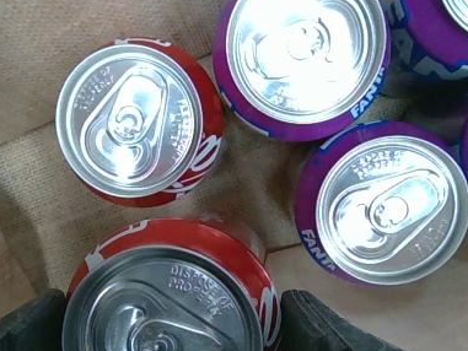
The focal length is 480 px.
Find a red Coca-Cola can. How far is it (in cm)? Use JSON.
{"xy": [140, 113], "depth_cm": 17.1}
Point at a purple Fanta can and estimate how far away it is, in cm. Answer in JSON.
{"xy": [301, 52], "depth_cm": 16.4}
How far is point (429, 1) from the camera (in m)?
0.162
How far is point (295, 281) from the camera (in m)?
0.286
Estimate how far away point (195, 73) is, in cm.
17.5
